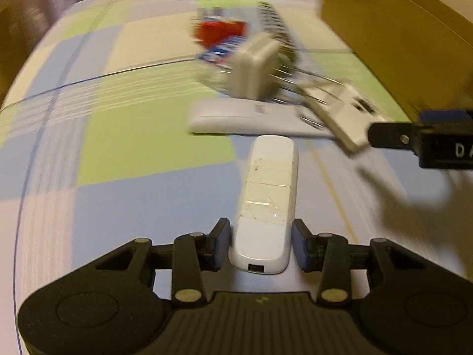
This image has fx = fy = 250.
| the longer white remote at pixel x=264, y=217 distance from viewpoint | 155 millimeters. |
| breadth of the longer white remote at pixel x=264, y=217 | 37 millimeters. |
